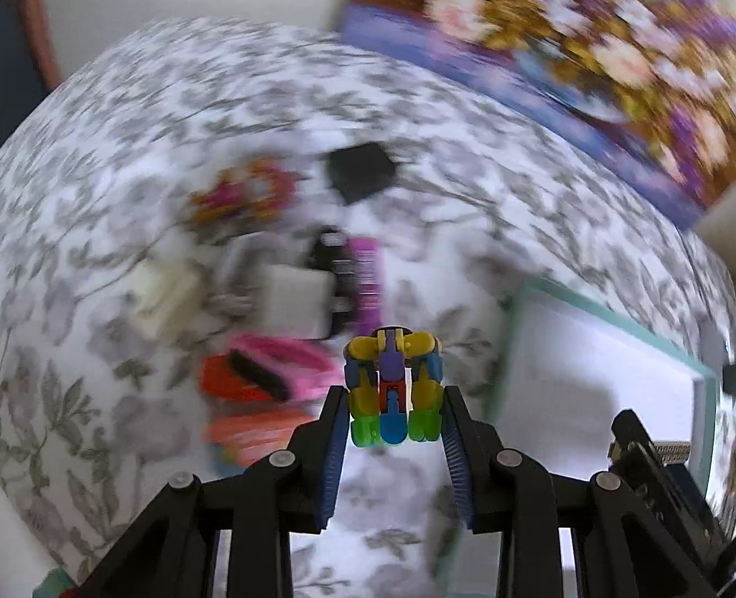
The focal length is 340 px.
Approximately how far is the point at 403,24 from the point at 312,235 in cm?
32.6

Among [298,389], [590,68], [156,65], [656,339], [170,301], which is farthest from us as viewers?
[156,65]

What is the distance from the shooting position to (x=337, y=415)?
3.84 inches

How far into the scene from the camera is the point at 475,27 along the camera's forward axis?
0.963 feet

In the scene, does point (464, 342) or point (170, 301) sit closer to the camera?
point (170, 301)

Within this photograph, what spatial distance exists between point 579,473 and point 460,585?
0.403ft

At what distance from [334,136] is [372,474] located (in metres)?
0.27

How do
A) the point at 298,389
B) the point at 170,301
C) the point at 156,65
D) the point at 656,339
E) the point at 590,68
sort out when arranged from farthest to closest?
the point at 156,65 > the point at 590,68 > the point at 656,339 > the point at 170,301 > the point at 298,389

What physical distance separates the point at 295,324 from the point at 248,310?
0.05 metres

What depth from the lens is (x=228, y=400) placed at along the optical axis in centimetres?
19.7

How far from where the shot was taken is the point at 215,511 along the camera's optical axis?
0.203ft

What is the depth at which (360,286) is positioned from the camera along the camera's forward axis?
0.734 ft

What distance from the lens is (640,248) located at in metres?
0.30

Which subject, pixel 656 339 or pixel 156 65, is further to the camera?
pixel 156 65

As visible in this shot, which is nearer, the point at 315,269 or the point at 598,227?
the point at 315,269

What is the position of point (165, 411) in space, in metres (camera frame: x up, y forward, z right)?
(-0.073, 0.187, -0.136)

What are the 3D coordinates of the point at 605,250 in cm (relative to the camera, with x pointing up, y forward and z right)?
(5.2, 28.5, 24.5)

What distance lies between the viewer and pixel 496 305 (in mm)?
244

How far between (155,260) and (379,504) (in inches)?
9.38

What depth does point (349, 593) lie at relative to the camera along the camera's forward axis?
0.15 metres

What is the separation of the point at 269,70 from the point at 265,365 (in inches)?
14.29

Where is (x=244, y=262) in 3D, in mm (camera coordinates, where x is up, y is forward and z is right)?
(25, 217, -84)

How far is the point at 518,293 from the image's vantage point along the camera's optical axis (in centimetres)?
23.2
